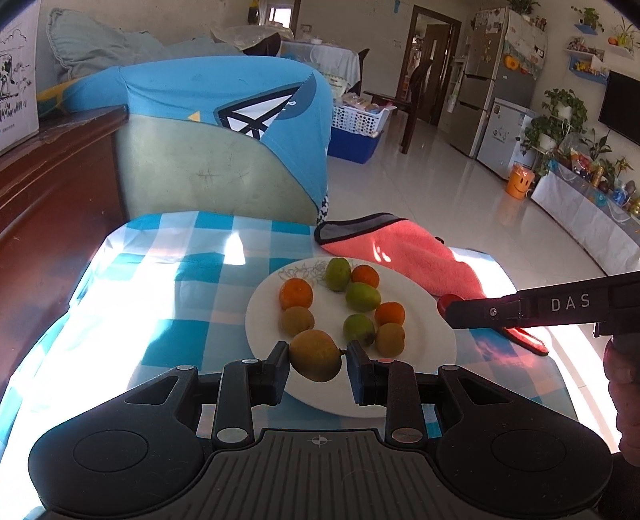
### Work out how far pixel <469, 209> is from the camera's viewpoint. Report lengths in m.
around 1.52m

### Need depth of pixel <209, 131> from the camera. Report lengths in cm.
around 34cm

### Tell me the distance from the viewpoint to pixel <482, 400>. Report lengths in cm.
around 8cm

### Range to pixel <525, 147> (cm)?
around 193cm

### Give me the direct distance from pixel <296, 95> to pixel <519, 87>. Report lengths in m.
around 3.06m

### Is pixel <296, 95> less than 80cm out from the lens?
yes

